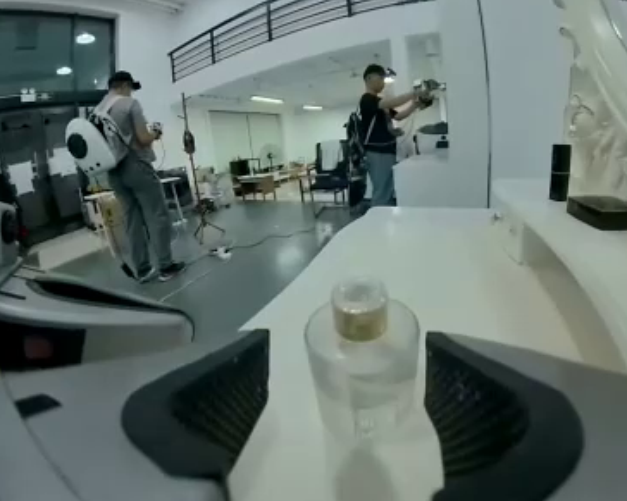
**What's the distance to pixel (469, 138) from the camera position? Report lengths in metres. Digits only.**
1.25

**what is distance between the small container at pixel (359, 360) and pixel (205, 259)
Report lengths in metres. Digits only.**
2.62

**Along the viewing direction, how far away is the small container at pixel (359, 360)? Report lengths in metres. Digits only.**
0.13

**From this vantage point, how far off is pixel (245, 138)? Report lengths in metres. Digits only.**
5.32

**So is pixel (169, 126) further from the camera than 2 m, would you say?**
yes

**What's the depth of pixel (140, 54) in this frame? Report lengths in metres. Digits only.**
3.89

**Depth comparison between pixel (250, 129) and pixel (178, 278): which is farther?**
pixel (250, 129)

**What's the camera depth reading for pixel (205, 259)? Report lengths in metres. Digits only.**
2.52

